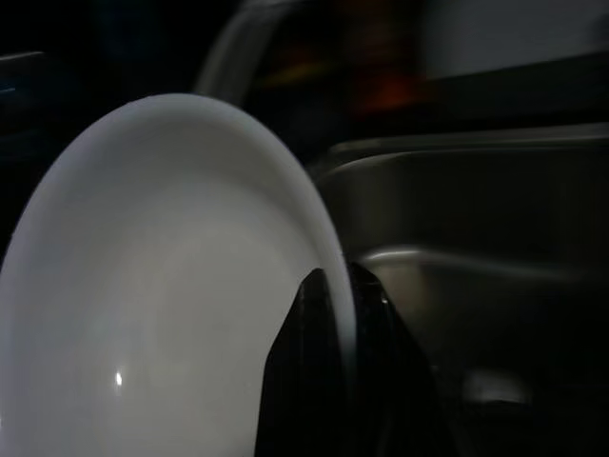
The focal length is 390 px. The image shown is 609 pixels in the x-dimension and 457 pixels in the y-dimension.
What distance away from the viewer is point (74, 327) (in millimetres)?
142

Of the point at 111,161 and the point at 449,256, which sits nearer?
the point at 111,161

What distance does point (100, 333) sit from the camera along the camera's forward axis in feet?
0.47

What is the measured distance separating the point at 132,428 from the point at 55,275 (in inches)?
2.41

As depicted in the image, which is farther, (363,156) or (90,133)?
(363,156)

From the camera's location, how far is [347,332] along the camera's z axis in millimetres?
74

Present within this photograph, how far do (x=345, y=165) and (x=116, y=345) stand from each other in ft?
1.35

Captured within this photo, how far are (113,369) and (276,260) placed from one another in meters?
0.08

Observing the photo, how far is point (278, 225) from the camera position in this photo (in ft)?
0.38

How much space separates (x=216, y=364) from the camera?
0.13 m

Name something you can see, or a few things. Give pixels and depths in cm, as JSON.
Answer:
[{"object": "bowl", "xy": [161, 285], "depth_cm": 14.2}]

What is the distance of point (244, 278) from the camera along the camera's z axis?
12.6 cm

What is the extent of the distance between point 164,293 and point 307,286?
0.265 feet

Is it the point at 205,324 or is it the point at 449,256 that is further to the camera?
the point at 449,256

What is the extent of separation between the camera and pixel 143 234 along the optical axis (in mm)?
141

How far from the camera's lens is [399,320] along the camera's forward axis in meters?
0.08

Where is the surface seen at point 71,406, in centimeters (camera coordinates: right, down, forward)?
(-8.5, 6.4, 13.9)

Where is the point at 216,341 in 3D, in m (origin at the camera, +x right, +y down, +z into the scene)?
(-0.031, 0.038, 0.131)
